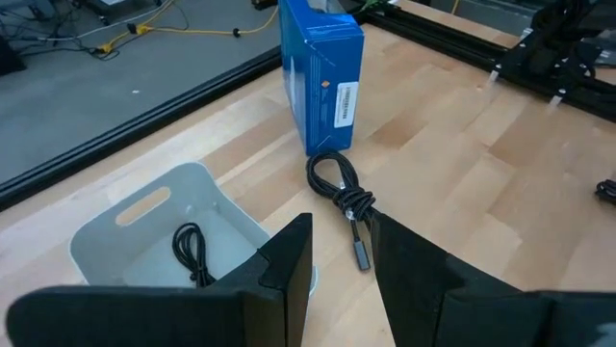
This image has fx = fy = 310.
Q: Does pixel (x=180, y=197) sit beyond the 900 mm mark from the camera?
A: no
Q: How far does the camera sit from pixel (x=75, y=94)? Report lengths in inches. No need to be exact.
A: About 76 in from the camera.
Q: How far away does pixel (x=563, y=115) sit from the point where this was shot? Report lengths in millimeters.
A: The camera is 509 mm from pixel (x=563, y=115).
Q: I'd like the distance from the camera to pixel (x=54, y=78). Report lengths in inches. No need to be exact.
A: Roughly 80 in from the viewpoint.
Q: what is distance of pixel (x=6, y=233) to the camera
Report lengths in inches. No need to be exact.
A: Estimated at 14 in.
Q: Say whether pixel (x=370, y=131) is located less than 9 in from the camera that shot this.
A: no
